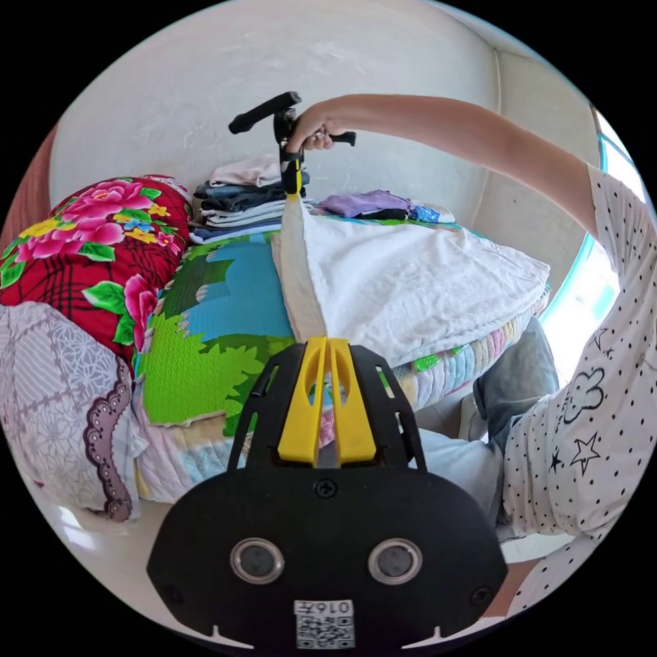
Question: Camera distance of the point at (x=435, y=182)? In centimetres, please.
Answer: 106 cm from the camera.

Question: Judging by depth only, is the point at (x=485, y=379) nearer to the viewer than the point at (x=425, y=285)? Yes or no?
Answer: no

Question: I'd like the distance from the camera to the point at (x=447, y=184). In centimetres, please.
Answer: Depth: 110 cm.

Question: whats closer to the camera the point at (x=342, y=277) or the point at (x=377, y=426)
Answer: The point at (x=377, y=426) is closer.

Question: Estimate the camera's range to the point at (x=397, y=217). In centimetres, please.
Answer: Around 80 cm.

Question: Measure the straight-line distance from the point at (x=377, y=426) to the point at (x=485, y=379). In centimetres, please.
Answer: 75 cm

